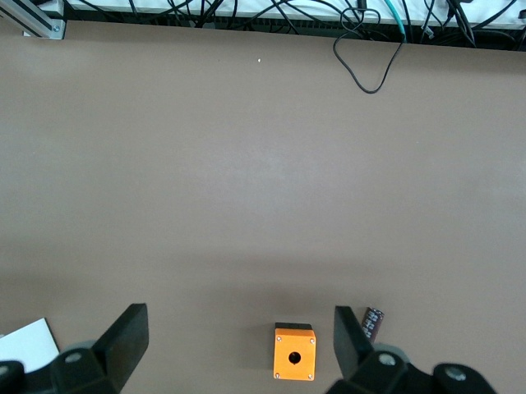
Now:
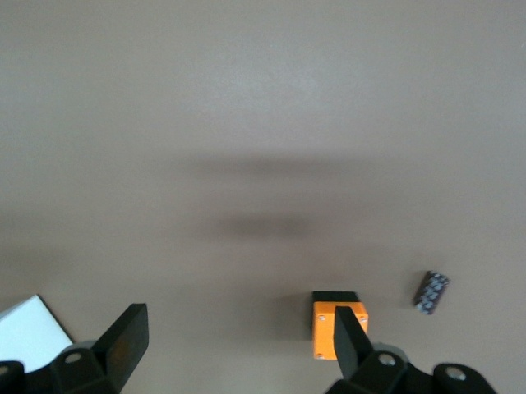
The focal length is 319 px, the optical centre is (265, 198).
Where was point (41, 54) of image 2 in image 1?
[90, 132]
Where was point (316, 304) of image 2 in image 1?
[276, 330]
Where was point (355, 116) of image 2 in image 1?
[307, 184]
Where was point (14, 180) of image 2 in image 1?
[49, 219]
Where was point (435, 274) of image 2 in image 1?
[373, 309]
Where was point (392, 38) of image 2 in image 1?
[330, 134]
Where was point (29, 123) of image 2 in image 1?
[70, 178]
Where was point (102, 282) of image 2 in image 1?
[101, 308]
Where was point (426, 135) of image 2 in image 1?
[358, 199]
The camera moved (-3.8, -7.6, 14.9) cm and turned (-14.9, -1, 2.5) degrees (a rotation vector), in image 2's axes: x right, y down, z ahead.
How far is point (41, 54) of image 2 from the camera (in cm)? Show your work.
In image 1: (90, 132)
Lens distortion: small
Without the rotation = (90, 132) rotated by (14.9, 1, -2.5) degrees = (77, 48)
Parallax in x = 77 - 41 = 36 px
Pixels from centre = 77 - 265 = -188 px
Depth = (focal length · move right - pixels from centre · move ahead) / parallax = (319 · (-3.8) - (-188) · 14.9) / 36 = (-1212.2 - (-2801.2)) / 36 = 1589 / 36 = 44.1 cm
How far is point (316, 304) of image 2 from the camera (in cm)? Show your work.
In image 1: (276, 330)
Lens distortion: small
Without the rotation = (276, 330) rotated by (14.9, 1, -2.5) degrees = (284, 240)
Parallax in y = 240 - 304 = -64 px
Pixels from centre = 240 - 198 = 42 px
Depth = (focal length · move down - pixels from centre · move ahead) / parallax = (319 · (-7.6) - 42 · 14.9) / (-64) = (-2424.4 - 625.8) / (-64) = -3050.2 / (-64) = 47.7 cm
